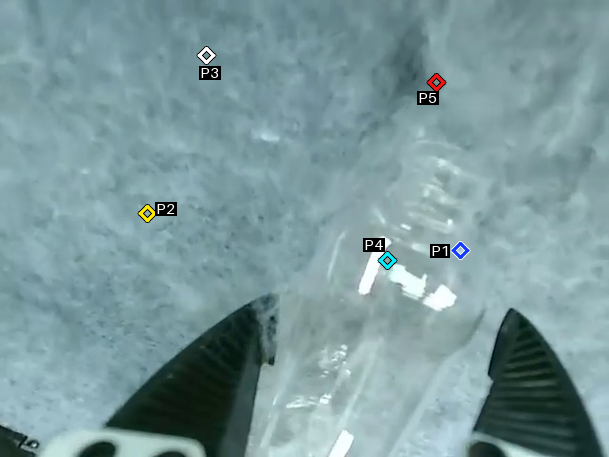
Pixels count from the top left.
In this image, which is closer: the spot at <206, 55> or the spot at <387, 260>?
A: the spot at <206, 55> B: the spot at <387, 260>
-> A
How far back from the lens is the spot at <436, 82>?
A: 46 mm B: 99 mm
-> B
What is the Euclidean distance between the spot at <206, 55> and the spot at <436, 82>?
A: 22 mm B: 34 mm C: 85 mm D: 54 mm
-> D
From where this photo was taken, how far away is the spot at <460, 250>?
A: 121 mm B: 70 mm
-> A
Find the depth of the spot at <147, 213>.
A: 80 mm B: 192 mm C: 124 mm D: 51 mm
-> C
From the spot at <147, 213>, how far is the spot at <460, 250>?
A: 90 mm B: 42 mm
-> A
